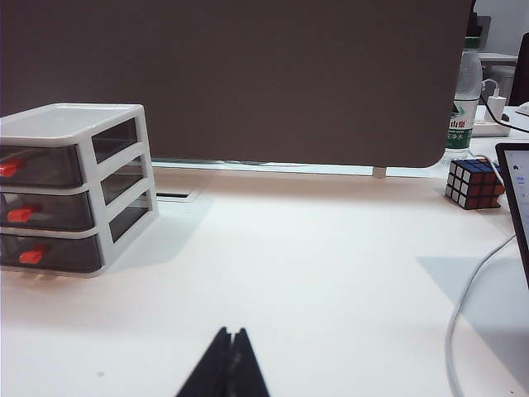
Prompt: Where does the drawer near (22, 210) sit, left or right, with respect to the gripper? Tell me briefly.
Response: Left, I think.

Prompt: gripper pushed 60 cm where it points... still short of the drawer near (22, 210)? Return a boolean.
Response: false

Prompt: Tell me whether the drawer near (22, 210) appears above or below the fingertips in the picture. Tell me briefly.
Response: The drawer near (22, 210) appears above the fingertips in the picture.

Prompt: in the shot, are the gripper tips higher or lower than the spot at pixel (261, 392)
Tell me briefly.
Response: The gripper tips are higher in the shot.

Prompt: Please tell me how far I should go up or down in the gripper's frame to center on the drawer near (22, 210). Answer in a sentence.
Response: Move 13.3 cm down.

